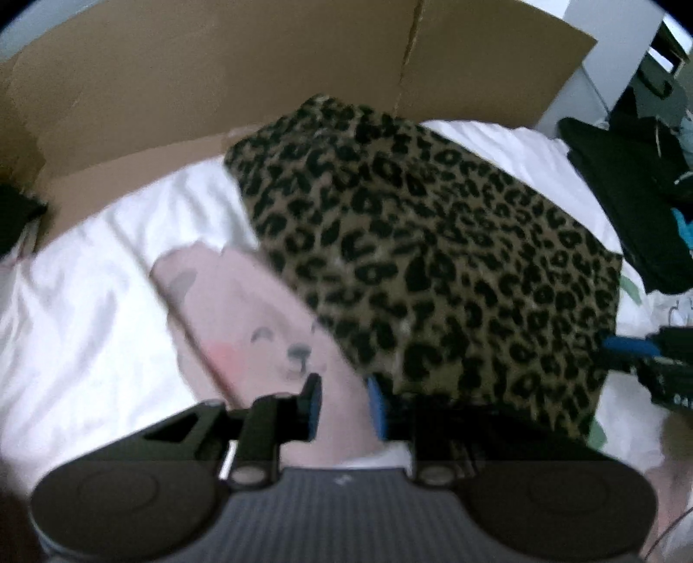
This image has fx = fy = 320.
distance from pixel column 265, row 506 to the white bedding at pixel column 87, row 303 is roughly twenty-six centimetres
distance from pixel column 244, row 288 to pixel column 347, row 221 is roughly nine centimetres
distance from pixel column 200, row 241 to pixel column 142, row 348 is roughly nine centimetres
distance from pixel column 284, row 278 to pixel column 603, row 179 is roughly forty-four centimetres
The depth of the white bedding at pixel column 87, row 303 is twenty-one centimetres.
